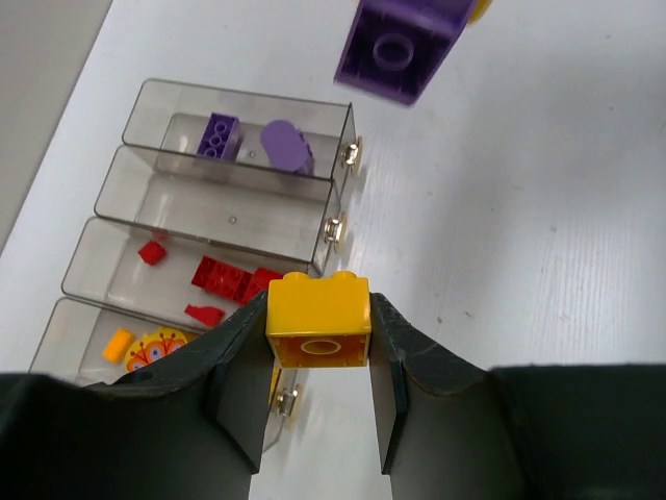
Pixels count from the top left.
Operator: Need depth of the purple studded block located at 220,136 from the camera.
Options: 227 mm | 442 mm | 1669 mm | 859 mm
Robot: 442 mm
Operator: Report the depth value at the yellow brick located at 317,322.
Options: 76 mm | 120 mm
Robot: 120 mm
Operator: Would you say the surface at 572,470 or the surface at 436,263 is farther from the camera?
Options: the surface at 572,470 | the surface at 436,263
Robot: the surface at 436,263
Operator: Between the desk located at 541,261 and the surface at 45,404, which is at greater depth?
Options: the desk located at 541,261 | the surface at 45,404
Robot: the desk located at 541,261
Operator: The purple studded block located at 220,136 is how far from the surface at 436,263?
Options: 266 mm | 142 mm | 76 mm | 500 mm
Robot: 266 mm
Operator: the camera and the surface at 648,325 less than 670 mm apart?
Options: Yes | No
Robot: Yes
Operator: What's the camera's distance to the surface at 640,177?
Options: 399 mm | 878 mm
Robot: 399 mm
